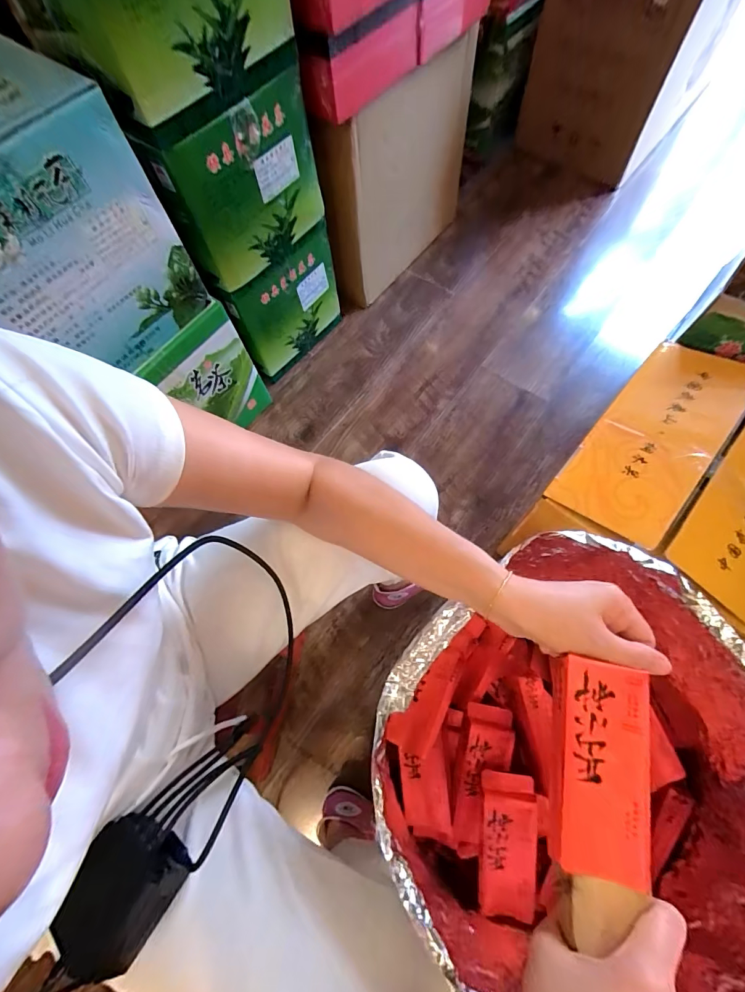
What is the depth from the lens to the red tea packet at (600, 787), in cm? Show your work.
Edge pixels: (600, 661), (600, 880)
Physical size across the view ≈ 14.0 cm
Size in pixels = 880 - 661 = 219 px
Focal length ≈ 400 px
Distance from the camera = focal length × physical size / size in pixels = 400 × 14.0 / 219 = 25.6 cm
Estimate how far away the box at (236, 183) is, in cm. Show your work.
Edge pixels: (209, 94), (289, 252)
Physical size across the view ≈ 31.7 cm
Size in pixels = √((289 - 209)² + (252 - 94)²) = 177 px
Distance from the camera = focal length × physical size / size in pixels = 400 × 31.7 / 177 = 71.6 cm
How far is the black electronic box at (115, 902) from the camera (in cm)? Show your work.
Edge pixels: (152, 817), (41, 991)
Physical size across the view ≈ 17.3 cm
Size in pixels = √((152 - 41)² + (991 - 817)²) = 206 px
Distance from the camera = focal length × physical size / size in pixels = 400 × 17.3 / 206 = 33.6 cm
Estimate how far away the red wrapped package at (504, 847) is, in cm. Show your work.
Edge pixels: (511, 773), (507, 919)
Physical size across the view ≈ 15.4 cm
Size in pixels = √((511 - 507)² + (919 - 773)²) = 146 px
Distance from the camera = focal length × physical size / size in pixels = 400 × 15.4 / 146 = 42.2 cm
